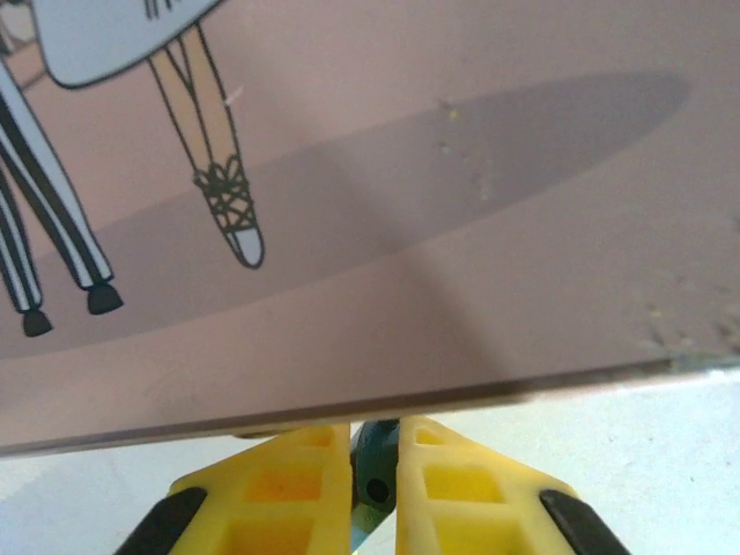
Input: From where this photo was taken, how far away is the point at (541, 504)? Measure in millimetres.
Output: 62 mm
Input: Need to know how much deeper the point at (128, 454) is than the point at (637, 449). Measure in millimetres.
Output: 83 mm
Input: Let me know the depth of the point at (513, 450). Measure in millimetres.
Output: 137 mm
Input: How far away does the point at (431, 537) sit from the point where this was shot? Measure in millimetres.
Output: 56 mm
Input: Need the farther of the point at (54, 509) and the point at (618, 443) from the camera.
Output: the point at (54, 509)
